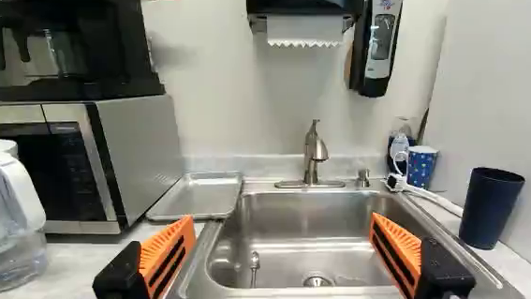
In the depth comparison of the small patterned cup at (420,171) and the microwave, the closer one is the microwave.
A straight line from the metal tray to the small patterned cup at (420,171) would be 0.757 m long.
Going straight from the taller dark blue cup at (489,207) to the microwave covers 0.816 m.
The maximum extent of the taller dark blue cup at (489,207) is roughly 0.182 m.
